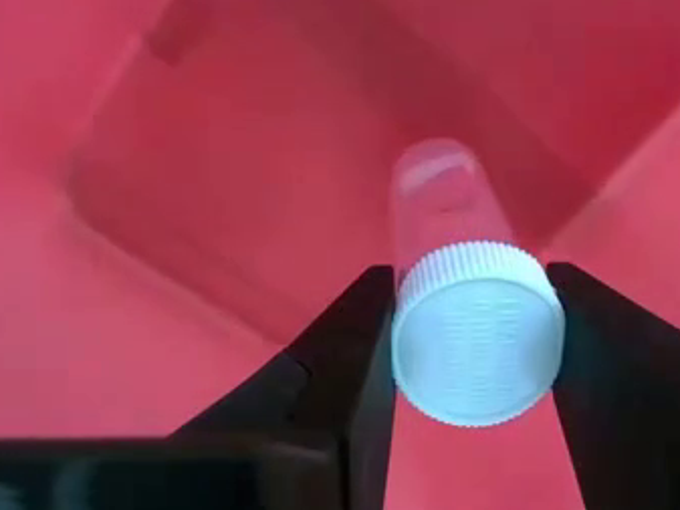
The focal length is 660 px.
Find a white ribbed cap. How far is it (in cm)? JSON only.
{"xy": [479, 309], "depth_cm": 8.9}
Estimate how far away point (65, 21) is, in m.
0.147
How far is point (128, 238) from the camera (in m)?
0.163
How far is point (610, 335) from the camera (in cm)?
7.9
